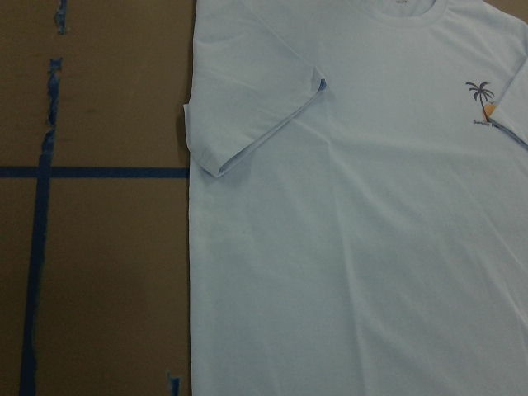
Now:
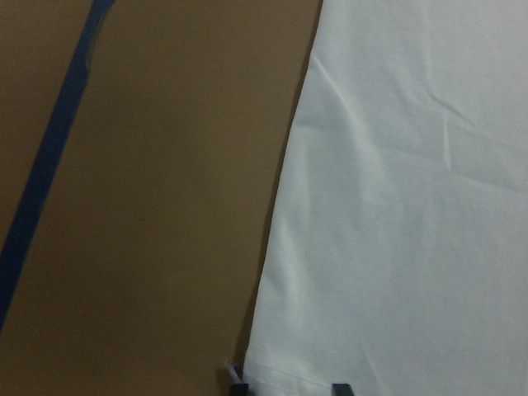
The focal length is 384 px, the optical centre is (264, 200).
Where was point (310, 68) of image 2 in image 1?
out of view
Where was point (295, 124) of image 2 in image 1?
out of view
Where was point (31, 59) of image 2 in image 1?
out of view
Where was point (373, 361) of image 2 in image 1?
out of view
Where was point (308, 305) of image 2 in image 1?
out of view
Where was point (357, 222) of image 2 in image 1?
out of view
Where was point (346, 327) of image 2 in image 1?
out of view
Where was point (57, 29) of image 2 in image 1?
out of view
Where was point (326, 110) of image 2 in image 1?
out of view
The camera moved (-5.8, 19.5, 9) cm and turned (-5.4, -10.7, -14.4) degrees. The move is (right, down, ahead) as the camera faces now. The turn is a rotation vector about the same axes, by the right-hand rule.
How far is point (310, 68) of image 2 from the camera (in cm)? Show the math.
Same point in image 1: out of view, so can't triangulate
Depth ≈ 20.5 cm
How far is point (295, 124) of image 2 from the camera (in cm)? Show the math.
Same point in image 1: out of view, so can't triangulate
Depth ≈ 19.6 cm
